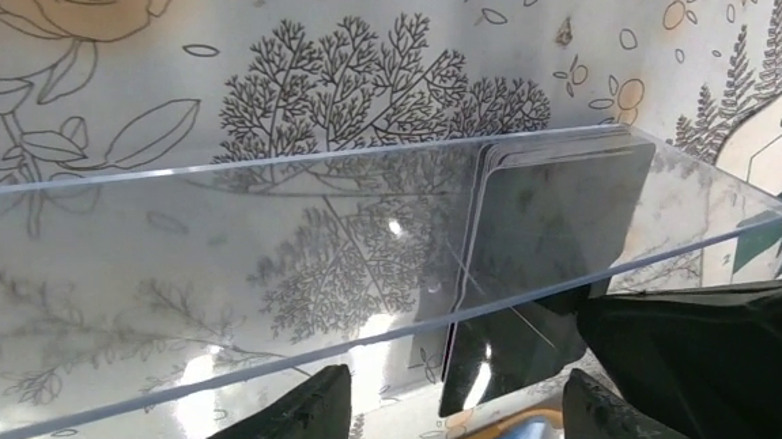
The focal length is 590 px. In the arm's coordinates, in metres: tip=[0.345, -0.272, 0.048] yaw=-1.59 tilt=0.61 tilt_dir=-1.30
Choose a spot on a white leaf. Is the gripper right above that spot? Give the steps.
White leaf: at (159, 127)
Going straight down, the gripper lands at: (385, 300)
Error right in the picture ≈ -0.044 m
Error up in the picture ≈ 0.064 m
Picture right, in the arm's axes = (cos(yaw), sin(yaw)) = (cos(-1.59), sin(-1.59)) = (-0.019, -1.000)
Picture up, in the arm's axes = (-sin(yaw), cos(yaw)) = (1.000, -0.019)
Move = error right · picture right + error up · picture up = -0.044 · (-0.019, -1.000) + 0.064 · (1.000, -0.019) = (0.065, 0.043) m
Target = tip + move = (0.345, -0.272) + (0.065, 0.043) = (0.410, -0.229) m
Length of the move = √(0.065² + 0.043²) = 0.078 m
Lined up (within 0.02 m)? 0.078 ≥ 0.02, so no
